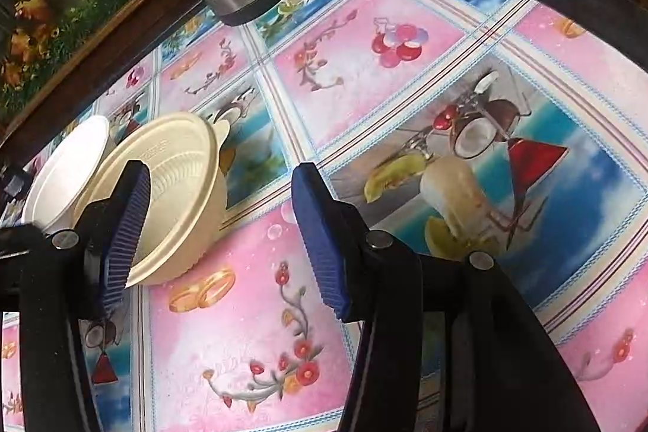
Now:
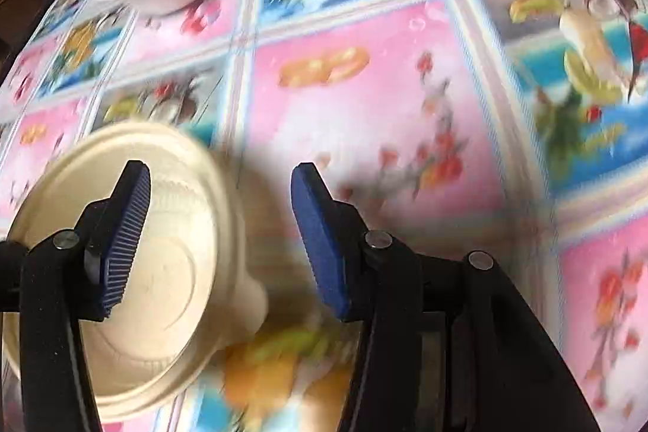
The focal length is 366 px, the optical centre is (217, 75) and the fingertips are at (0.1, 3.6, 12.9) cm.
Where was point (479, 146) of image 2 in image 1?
[333, 349]
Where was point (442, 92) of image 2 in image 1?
[299, 301]
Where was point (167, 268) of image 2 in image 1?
out of view
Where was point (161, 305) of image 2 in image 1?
out of view
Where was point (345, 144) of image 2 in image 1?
[223, 358]
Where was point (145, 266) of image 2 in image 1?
out of view
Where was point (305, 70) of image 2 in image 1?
[187, 295]
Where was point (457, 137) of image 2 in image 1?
[314, 342]
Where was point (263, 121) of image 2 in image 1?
[162, 345]
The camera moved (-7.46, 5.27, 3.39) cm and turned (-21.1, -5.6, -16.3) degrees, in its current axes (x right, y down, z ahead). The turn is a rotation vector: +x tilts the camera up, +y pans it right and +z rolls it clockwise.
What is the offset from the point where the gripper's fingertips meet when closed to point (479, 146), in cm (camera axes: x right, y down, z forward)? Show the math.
Match in image 1: (333, 349)
Lens distortion: too large to triangulate
Estimated depth ≈ 12.3 cm
Right of the camera ≈ 11.1 cm
Down from the camera ≈ 3.0 cm
Offset = (right, down, depth) - fingertips = (11.1, 3.0, 12.3) - (0.1, 3.6, 12.9) = (11.0, -0.6, -0.6) cm
Would closing now pinch that exact spot? no
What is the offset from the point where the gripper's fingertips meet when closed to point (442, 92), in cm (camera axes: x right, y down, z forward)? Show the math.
Match in image 1: (299, 301)
Lens distortion: too large to triangulate
Estimated depth ≈ 14.9 cm
Right of the camera ≈ 10.7 cm
Down from the camera ≈ 0.8 cm
Offset = (right, down, depth) - fingertips = (10.7, 0.8, 14.9) - (0.1, 3.6, 12.9) = (10.6, -2.8, 2.0) cm
Would closing now pinch that exact spot? no
